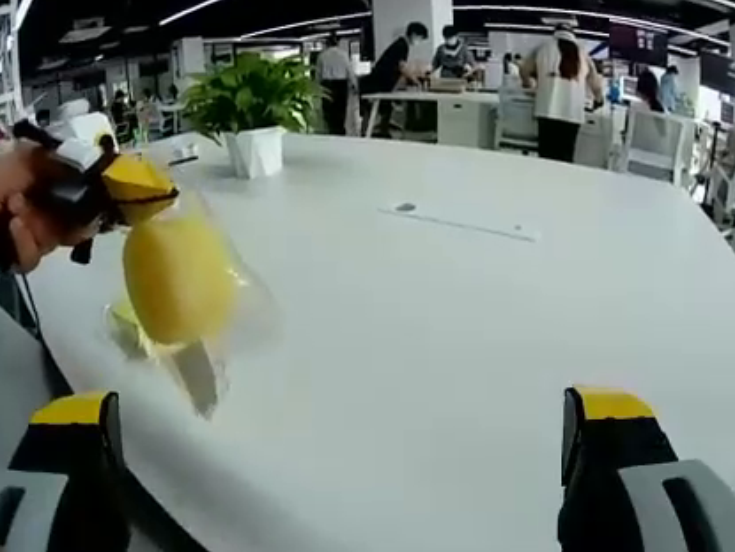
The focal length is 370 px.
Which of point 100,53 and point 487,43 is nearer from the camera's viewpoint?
point 100,53

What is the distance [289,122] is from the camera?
2.729ft

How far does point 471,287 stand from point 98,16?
652.3cm

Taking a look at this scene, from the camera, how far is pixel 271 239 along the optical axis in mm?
587

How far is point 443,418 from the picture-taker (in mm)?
290

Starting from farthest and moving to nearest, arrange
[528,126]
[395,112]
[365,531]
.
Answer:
1. [395,112]
2. [528,126]
3. [365,531]

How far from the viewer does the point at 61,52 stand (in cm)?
370.7

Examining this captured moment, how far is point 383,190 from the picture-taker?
0.774 meters

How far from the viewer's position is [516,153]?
2.983 meters

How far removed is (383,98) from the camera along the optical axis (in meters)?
3.331

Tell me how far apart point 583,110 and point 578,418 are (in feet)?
9.281

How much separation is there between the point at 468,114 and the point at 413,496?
10.370 ft

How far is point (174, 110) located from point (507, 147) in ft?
16.536

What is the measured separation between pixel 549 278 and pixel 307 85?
714mm

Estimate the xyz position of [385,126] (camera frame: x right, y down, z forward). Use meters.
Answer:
(0.208, -1.625, 3.841)

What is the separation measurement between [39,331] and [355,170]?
783 millimetres

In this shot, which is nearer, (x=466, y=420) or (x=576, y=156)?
(x=466, y=420)

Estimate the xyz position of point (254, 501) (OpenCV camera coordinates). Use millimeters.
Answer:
(-76, 165, 223)

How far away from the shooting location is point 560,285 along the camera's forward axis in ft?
1.450

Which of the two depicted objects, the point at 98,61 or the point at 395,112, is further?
the point at 98,61

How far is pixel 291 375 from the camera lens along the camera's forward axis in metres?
0.335

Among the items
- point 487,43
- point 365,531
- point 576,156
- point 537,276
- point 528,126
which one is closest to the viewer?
point 365,531

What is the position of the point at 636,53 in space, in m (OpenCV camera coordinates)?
(2.252, -1.688, 2.030)
